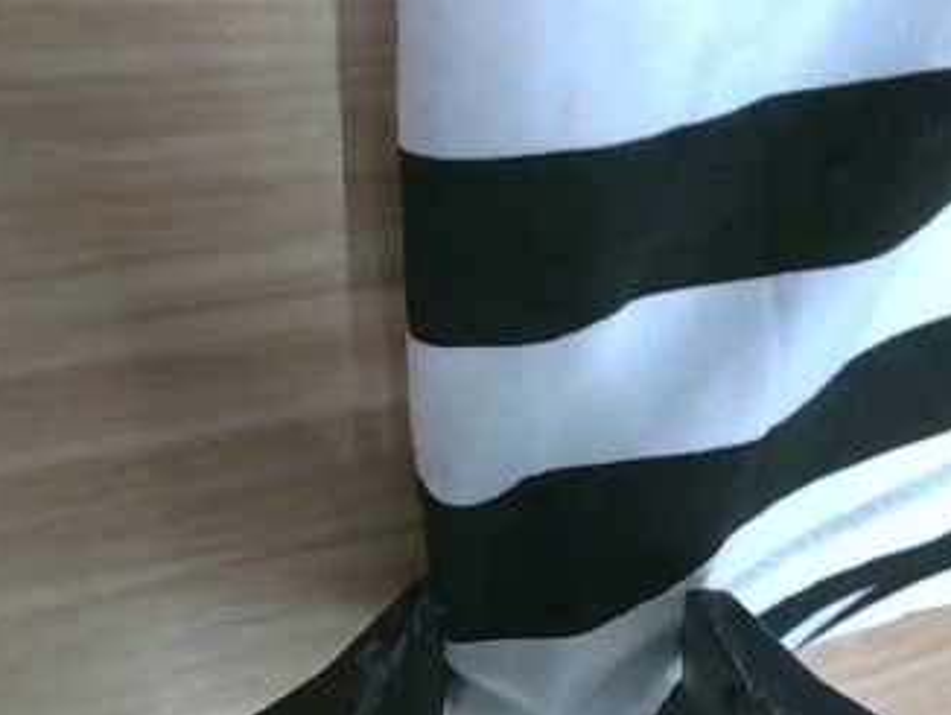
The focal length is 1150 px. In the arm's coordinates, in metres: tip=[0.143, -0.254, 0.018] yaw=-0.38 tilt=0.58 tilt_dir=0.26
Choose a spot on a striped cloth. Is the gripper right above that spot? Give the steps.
Striped cloth: at (879, 126)
Going straight down, the gripper lands at: (569, 610)
Error right in the picture ~ 0.039 m
Error up in the picture ~ 0.059 m
Picture right, in the arm's axes = (cos(yaw), sin(yaw)) = (cos(-0.38), sin(-0.38)) = (0.929, -0.371)
Picture up, in the arm's axes = (-sin(yaw), cos(yaw)) = (0.371, 0.929)
Move = error right * picture right + error up * picture up = 0.039 * (0.929, -0.371) + 0.059 * (0.371, 0.929) = (0.058, 0.040) m
New position = tip + move = (0.143, -0.254) + (0.058, 0.040) = (0.201, -0.214) m
Distance to move = sqrt(0.058**2 + 0.040**2) = 0.070 m
Lined up (within 0.02 m)? 0.070 >= 0.02, so no
